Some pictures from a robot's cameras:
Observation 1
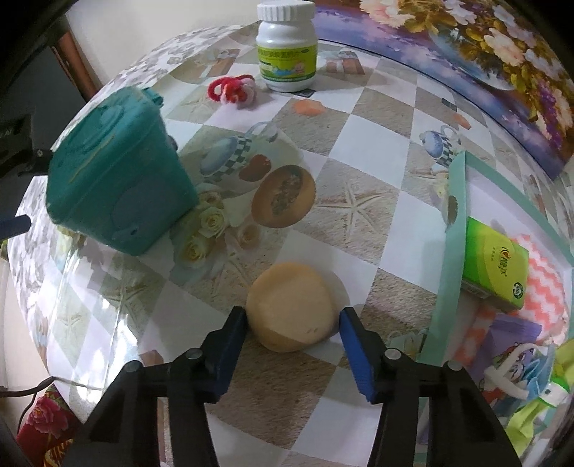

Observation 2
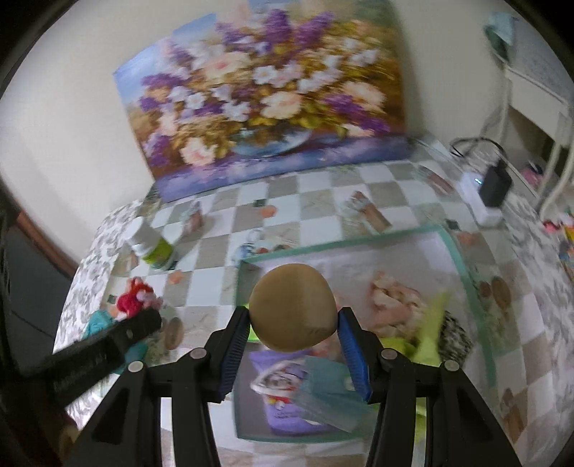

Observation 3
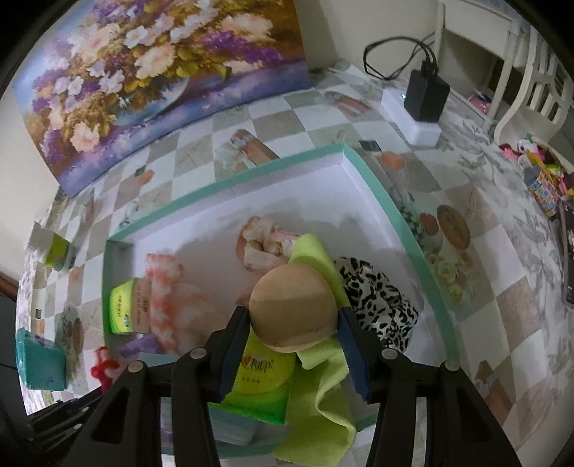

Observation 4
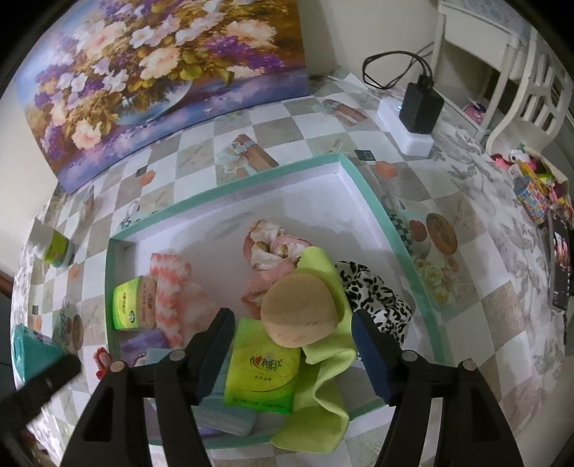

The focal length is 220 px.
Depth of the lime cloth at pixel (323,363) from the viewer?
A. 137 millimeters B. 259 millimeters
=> A.
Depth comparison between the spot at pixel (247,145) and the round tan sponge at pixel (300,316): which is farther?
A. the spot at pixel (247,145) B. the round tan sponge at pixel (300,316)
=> A.
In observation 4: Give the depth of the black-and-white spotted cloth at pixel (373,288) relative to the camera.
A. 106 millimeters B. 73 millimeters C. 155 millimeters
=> C.
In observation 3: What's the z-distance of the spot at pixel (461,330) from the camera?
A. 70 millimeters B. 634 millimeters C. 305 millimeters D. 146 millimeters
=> D.
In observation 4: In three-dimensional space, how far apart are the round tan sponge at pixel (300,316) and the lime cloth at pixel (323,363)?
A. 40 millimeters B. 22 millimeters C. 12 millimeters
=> A.
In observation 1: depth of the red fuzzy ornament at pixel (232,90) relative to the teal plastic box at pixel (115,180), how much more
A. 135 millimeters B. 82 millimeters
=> B.
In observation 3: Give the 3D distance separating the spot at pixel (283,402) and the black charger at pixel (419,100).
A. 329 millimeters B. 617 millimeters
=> A.
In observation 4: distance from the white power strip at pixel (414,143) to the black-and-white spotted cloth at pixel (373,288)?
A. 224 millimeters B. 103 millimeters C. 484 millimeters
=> A.
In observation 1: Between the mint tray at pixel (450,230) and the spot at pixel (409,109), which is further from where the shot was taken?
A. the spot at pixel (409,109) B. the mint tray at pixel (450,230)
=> A.
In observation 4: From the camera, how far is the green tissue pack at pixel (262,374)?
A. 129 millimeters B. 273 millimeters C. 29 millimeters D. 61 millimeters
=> A.
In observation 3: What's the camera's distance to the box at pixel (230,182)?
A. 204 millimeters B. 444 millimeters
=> A.
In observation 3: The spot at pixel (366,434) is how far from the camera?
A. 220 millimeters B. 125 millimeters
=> B.
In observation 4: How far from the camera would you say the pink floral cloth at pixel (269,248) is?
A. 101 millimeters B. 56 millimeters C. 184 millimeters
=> C.
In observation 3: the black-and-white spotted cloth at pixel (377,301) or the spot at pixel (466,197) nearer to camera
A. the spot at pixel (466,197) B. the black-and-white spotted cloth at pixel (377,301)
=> B.
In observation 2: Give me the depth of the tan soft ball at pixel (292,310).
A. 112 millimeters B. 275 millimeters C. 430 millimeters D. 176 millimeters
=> A.
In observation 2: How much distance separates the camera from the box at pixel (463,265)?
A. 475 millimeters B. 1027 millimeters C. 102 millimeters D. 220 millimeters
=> D.
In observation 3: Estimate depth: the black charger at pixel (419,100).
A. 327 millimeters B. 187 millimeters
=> B.
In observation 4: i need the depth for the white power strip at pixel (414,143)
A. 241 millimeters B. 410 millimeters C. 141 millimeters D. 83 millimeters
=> A.
